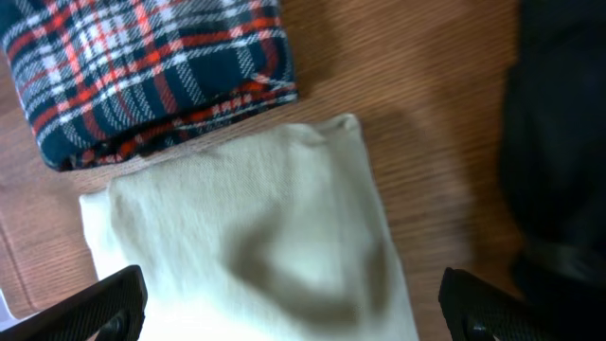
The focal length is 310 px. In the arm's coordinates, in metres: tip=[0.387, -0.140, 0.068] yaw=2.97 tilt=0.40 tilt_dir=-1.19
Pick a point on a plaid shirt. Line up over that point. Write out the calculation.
Plaid shirt: at (142, 72)
Where the gripper would land: (326, 230)
Error right in the image ≈ -0.077 m
Error up in the image ≈ 0.073 m
Image right, in the arm's axes = (cos(yaw), sin(yaw)) = (cos(2.97), sin(2.97)) = (-0.985, 0.171)
Image up, in the arm's axes = (-sin(yaw), cos(yaw)) = (-0.171, -0.985)
Move = error right × image right + error up × image up = -0.077 × (-0.985, 0.171) + 0.073 × (-0.171, -0.985) = (0.063, -0.085) m
Target = tip + move = (0.387, -0.140) + (0.063, -0.085) = (0.450, -0.225) m
Length of the move = √(0.063² + (-0.085)²) = 0.106 m
Lined up to begin with (within 0.02 m)? 0.106 ≥ 0.02, so no
